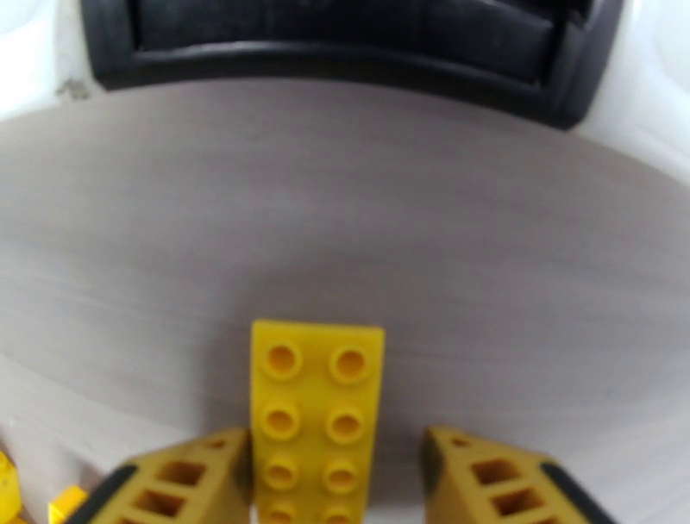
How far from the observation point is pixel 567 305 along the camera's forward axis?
94 millimetres

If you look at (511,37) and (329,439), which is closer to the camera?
(511,37)

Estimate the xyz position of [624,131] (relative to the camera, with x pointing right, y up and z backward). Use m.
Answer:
(0.072, 0.034, -0.063)

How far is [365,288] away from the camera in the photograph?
0.09 m

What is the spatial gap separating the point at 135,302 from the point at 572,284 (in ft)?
0.43

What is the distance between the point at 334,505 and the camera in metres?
0.08

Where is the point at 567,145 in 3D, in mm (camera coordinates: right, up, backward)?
(74, 39, -95)

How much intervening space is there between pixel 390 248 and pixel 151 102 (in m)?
0.09

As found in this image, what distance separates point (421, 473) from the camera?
0.09 m

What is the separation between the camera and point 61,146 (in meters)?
0.09

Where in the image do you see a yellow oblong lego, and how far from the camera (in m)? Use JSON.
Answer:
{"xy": [316, 405], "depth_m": 0.077}

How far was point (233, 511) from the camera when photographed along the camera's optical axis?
6.4 centimetres

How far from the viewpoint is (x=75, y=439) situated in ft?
0.29

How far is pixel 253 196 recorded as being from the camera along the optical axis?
3.62 inches

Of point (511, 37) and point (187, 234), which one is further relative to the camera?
point (187, 234)

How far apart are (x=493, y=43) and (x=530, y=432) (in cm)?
11.0
